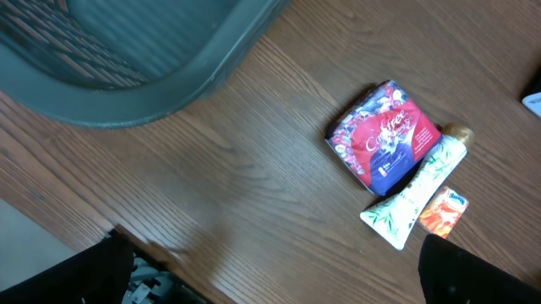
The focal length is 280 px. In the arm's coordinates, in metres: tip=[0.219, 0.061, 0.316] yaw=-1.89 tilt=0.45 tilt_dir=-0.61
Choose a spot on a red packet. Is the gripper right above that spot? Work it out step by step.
Red packet: pixel (444, 210)
Going straight down, the gripper lands at: (242, 169)
Error right in the image ≈ 0.314 m
Error up in the image ≈ -0.063 m
Image right, in the arm's axes = (cos(yaw), sin(yaw)) = (cos(-1.89), sin(-1.89)) = (-0.314, -0.949)
Image up, in the arm's axes = (-sin(yaw), cos(yaw)) = (0.949, -0.314)
Move = error right × image right + error up × image up = 0.314 × (-0.314, -0.949) + (-0.063) × (0.949, -0.314) = (-0.158, -0.278) m
Goal = tip + move = (0.219, 0.061) + (-0.158, -0.278) = (0.061, -0.217) m
Distance to move = √((-0.158)² + (-0.278)²) = 0.320 m
Lined up (within 0.02 m)? 0.320 ≥ 0.02, so no
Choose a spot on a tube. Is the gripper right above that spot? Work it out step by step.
Tube: pixel (391, 216)
Going straight down, the gripper lands at: (242, 169)
Error right in the image ≈ 0.219 m
Error up in the image ≈ -0.067 m
Image right, in the arm's axes = (cos(yaw), sin(yaw)) = (cos(-1.89), sin(-1.89)) = (-0.314, -0.949)
Image up, in the arm's axes = (-sin(yaw), cos(yaw)) = (0.949, -0.314)
Move = error right × image right + error up × image up = 0.219 × (-0.314, -0.949) + (-0.067) × (0.949, -0.314) = (-0.132, -0.187) m
Goal = tip + move = (0.219, 0.061) + (-0.132, -0.187) = (0.087, -0.126) m
Distance to move = √((-0.132)² + (-0.187)²) = 0.229 m
Lined up (within 0.02 m)? 0.229 ≥ 0.02, so no
